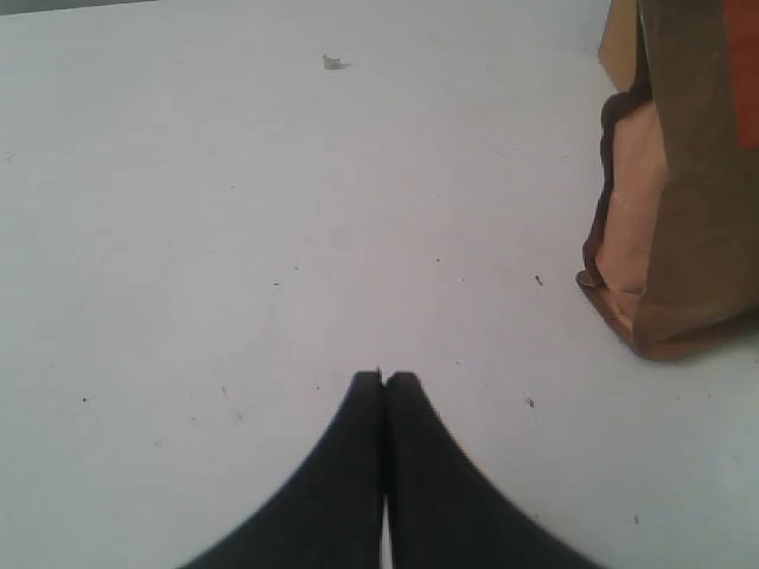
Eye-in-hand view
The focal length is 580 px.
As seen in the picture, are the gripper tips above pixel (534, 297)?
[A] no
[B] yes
A

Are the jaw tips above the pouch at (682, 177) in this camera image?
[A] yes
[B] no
B

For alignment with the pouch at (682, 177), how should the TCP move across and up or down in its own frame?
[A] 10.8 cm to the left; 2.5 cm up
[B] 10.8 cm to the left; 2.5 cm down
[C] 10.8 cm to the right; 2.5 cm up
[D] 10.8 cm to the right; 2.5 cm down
C

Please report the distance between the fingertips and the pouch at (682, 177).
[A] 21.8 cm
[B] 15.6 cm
B

